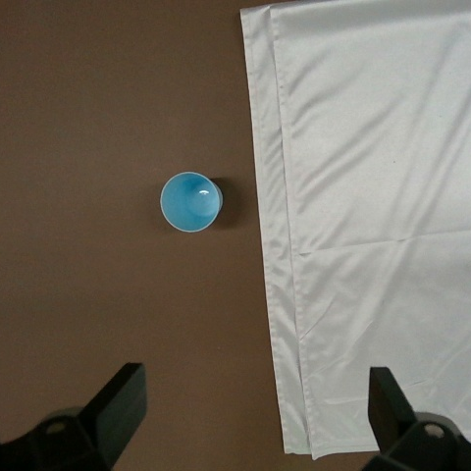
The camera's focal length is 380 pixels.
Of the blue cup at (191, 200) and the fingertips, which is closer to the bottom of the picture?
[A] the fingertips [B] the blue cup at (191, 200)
[A] the fingertips
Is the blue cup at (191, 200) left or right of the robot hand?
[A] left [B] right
[A] left
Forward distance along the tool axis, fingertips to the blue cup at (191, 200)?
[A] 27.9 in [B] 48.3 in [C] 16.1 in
[C] 16.1 in
